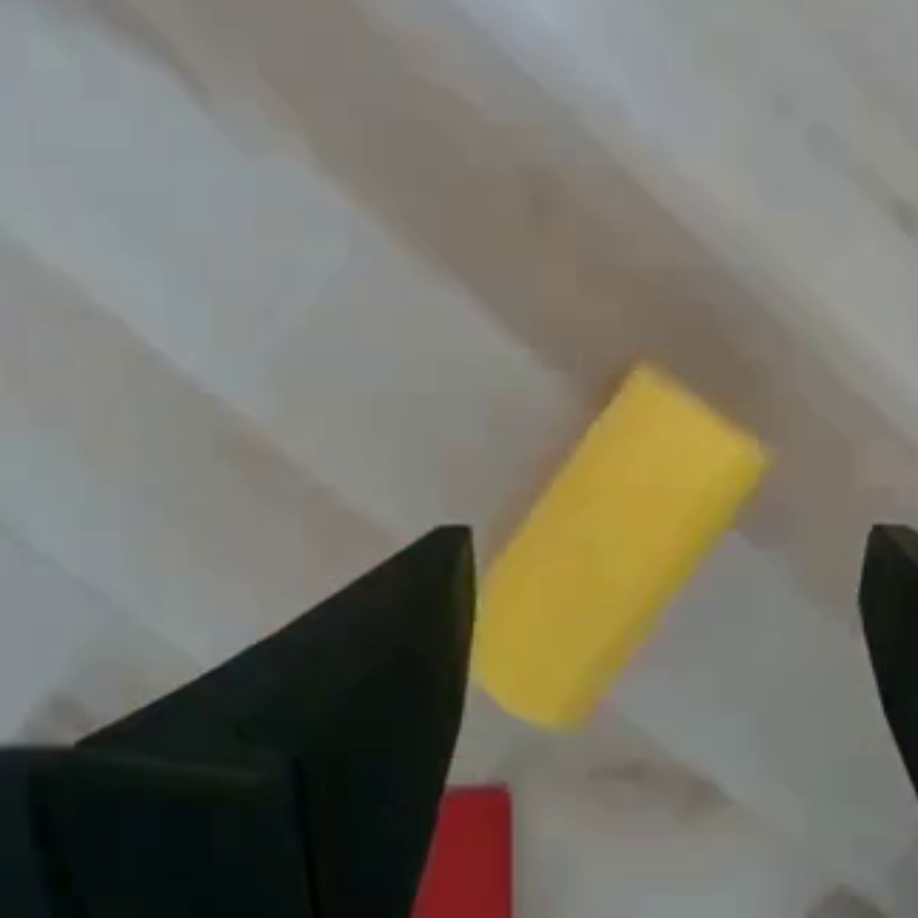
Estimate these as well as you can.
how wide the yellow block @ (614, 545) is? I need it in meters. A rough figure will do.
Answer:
0.03
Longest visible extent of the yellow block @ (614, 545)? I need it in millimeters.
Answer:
62
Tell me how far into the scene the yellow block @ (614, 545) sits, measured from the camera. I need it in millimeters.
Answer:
157
